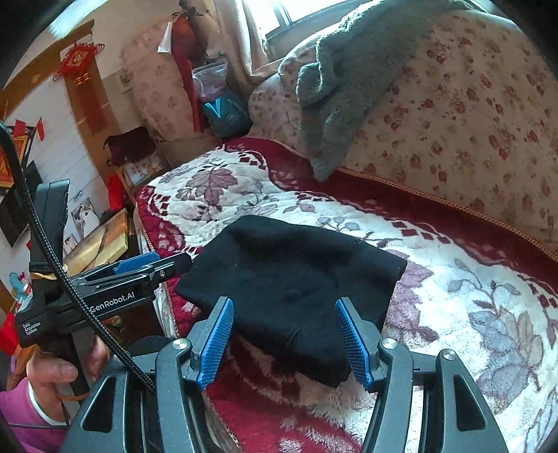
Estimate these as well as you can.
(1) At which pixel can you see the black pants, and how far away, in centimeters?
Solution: column 296, row 272, 21.6 cm
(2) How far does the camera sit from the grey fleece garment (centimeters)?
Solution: about 40.3 cm
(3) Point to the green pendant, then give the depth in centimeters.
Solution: not found
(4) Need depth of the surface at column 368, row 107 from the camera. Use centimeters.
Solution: about 40.4 cm
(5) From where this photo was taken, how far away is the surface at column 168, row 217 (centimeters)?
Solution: about 50.4 cm
